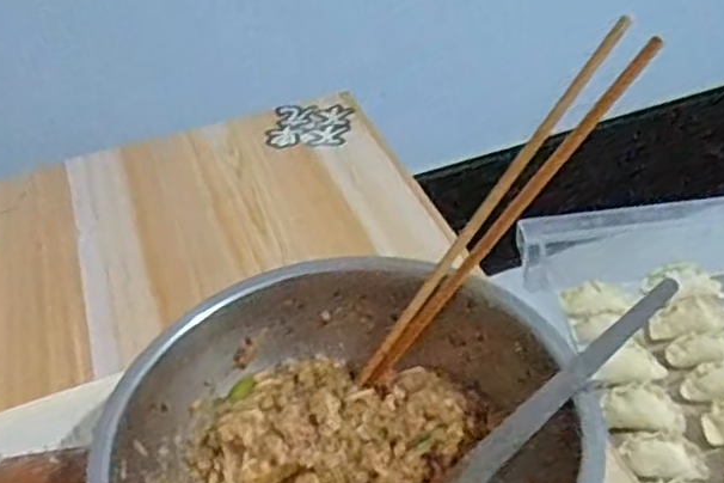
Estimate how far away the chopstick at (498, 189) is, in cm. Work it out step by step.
Opposite edges: (628, 14), (361, 386)
True size ≈ 24.2 cm
Apparent size = √((628 − 361)² + (386 − 14)²) = 458 px
Focal length ≈ 800 px
Depth = focal length × true size ÷ apparent size = 800 × 24.2 ÷ 458 = 42.3 cm
